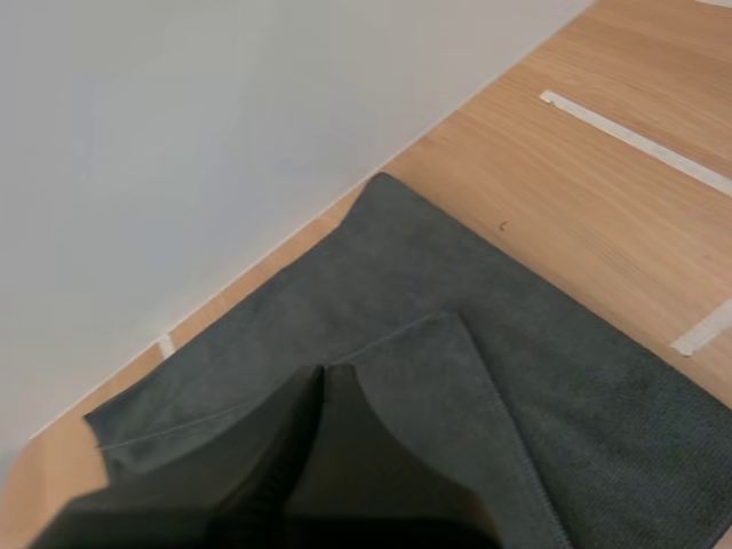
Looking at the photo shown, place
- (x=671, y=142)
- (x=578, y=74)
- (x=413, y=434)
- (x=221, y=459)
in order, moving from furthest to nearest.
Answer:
1. (x=578, y=74)
2. (x=671, y=142)
3. (x=413, y=434)
4. (x=221, y=459)

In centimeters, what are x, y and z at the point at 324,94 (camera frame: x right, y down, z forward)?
(-4.2, -15.2, 38.0)

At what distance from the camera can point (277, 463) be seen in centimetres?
6.9

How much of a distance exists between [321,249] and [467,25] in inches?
9.81

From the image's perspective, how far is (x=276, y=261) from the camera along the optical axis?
40.6cm

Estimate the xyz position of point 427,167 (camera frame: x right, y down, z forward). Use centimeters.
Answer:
(4.8, -9.4, 39.9)

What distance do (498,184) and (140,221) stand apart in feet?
0.972

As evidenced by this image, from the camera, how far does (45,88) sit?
0.893ft

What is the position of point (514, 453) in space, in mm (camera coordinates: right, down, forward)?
(83, 108, 263)

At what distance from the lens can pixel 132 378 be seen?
1.302 feet

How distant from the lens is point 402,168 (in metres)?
0.409

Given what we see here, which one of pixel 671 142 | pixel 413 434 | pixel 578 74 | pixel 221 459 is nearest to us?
pixel 221 459

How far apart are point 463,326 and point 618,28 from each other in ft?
1.047

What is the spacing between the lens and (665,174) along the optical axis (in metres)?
0.320

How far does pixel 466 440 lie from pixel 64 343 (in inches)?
14.31

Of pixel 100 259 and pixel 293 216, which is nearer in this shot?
pixel 100 259

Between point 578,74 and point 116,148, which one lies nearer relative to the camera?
point 116,148

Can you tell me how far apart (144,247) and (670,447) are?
40.4 centimetres

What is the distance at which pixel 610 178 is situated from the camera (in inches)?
13.13

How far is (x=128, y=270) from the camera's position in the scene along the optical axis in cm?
38.8

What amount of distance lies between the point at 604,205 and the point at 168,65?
1.061ft

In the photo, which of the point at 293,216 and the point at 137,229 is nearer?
the point at 137,229

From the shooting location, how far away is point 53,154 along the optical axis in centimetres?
29.8
